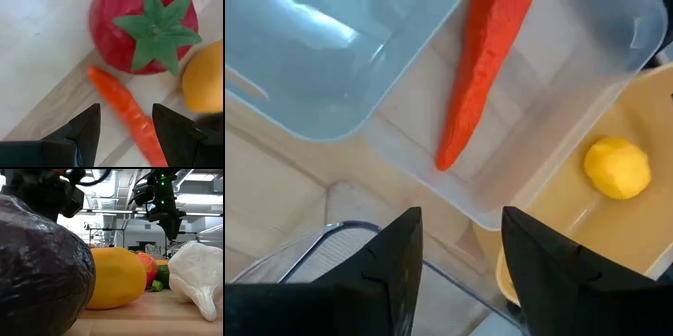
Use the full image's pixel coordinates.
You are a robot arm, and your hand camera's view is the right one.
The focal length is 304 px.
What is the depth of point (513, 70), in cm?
24.7
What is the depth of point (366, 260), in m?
0.067
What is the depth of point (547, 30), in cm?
24.4
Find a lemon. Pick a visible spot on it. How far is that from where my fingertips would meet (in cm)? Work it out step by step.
Where the fingertips would meet: at (465, 221), depth ≈ 10.9 cm
Lemon: at (617, 168), depth ≈ 26.4 cm
Ahead = object depth − fingertip depth = 26.4 − 10.9 = 15.5 cm
Right of the fingertips ≈ 14.9 cm
Down from the fingertips ≈ -1.9 cm
Straight-line distance = √(ahead² + right² + down²) = √(15.5² + 14.9² + (-1.9)²) = 21.6 cm
